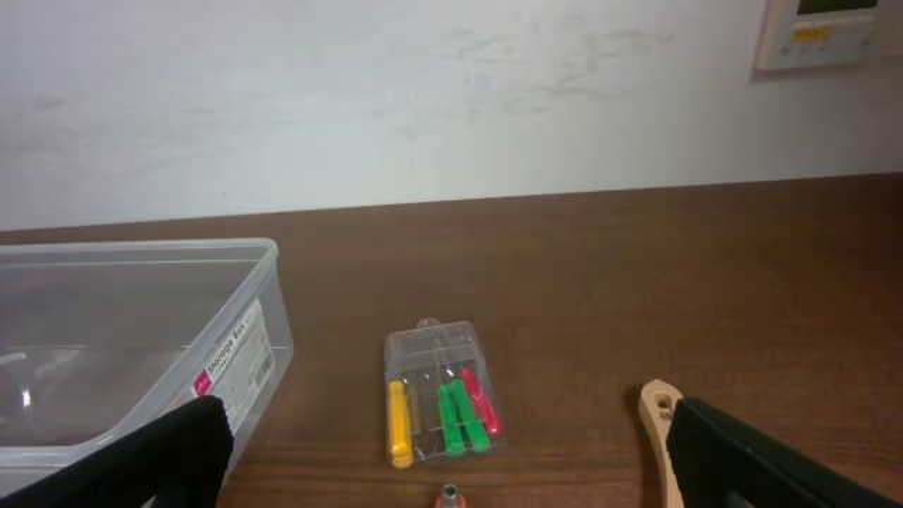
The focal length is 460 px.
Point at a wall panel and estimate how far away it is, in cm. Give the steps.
Location: (833, 30)
Edge pixels: (759, 35), (875, 35)
Span in the image = 875 − 759 = 116 px
Real span ≈ 11.9 cm
Depth = focal length × real span / span in the image = 460 × 11.9 / 116 = 47.2 cm
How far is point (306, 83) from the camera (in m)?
0.549
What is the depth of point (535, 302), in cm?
40.9
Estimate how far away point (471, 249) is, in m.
0.501
